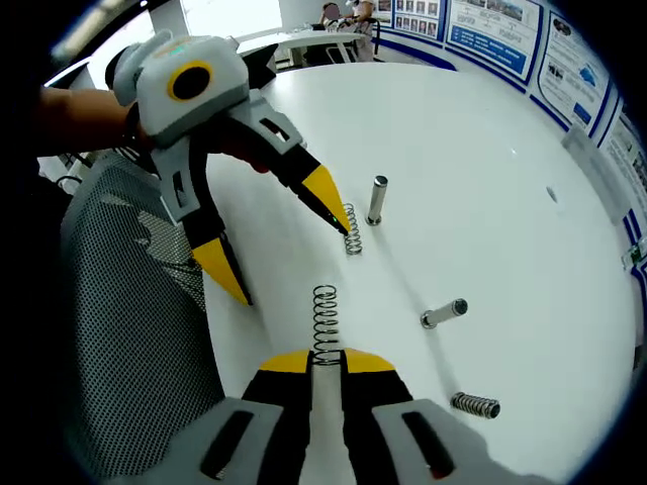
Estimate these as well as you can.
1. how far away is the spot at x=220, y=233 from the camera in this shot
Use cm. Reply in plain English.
From the viewpoint of this photo, the spot at x=220, y=233 is 12.2 cm away.
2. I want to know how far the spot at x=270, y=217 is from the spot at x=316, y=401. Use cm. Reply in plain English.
The Euclidean distance from the spot at x=270, y=217 to the spot at x=316, y=401 measures 18.9 cm.
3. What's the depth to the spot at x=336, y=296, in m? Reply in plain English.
The z-distance from the camera to the spot at x=336, y=296 is 0.184 m.
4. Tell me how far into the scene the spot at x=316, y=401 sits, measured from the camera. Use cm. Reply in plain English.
Measured from the camera, the spot at x=316, y=401 is 14.4 cm away.
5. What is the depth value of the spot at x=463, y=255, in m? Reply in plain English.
The depth of the spot at x=463, y=255 is 0.193 m.
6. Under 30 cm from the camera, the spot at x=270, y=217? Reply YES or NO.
YES
